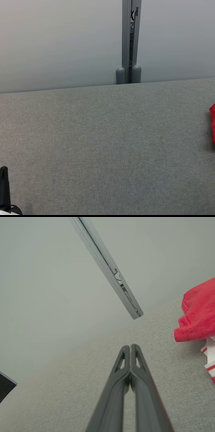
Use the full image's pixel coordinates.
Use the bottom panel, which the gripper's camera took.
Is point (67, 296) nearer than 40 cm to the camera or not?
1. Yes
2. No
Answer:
2. No
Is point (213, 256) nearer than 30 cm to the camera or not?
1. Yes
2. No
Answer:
2. No
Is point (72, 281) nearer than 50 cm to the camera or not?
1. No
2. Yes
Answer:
1. No
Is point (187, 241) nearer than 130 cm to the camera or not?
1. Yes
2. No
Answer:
1. Yes
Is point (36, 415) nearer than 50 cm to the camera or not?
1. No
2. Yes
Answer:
2. Yes
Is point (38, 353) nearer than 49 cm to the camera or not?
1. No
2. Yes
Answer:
1. No
